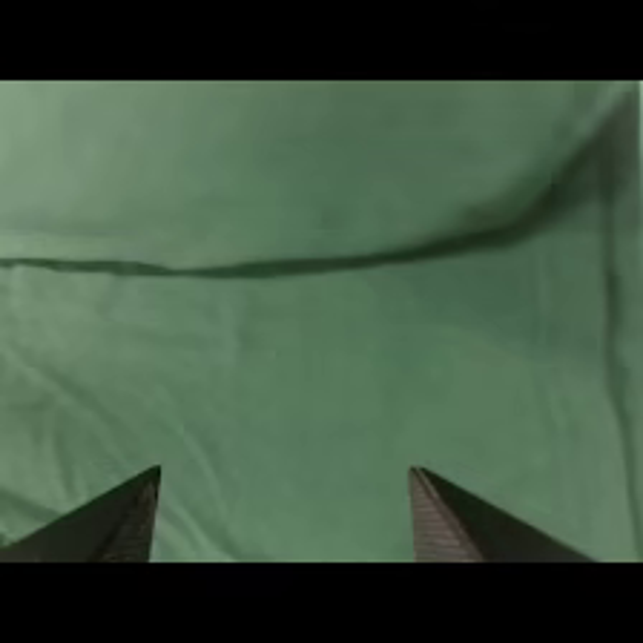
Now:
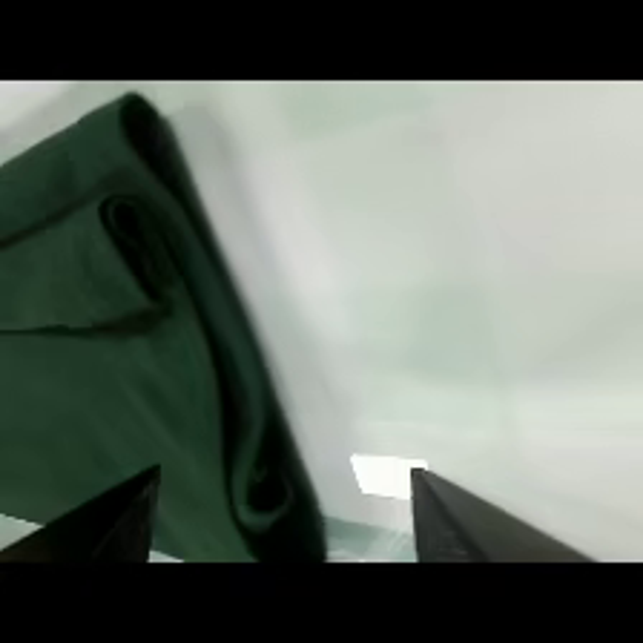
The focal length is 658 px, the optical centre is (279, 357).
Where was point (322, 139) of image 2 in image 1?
out of view
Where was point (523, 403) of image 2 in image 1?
out of view
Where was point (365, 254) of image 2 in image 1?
out of view
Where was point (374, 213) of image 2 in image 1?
out of view
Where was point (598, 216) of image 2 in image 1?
out of view
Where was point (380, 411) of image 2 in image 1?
out of view
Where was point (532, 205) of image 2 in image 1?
out of view
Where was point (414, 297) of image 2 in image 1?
out of view
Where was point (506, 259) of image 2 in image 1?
out of view
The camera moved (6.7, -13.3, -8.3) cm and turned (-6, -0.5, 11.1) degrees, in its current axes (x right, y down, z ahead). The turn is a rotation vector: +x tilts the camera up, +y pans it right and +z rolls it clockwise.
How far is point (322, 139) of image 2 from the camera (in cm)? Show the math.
In image 1: out of view, so can't triangulate
Estimated depth ≈ 17.3 cm
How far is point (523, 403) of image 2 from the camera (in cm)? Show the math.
In image 1: out of view, so can't triangulate
Estimated depth ≈ 17.7 cm
